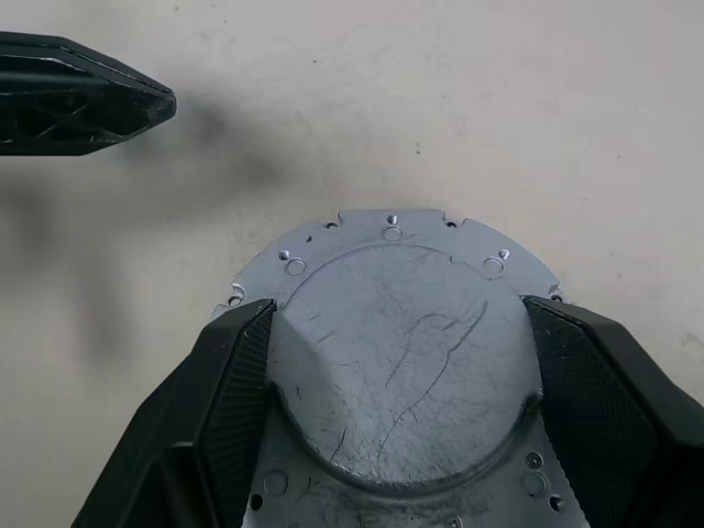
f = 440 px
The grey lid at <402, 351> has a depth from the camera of 3.6 in.
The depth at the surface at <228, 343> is 3.0 in.
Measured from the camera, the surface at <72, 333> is 5.5 in away.
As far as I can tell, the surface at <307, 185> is 6.7 in from the camera.
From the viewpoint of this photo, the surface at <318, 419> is 3.3 in away.
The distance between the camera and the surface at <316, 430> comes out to 3.3 in.
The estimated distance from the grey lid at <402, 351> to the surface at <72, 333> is 4.5 in.
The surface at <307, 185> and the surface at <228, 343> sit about 4.2 in from each other.
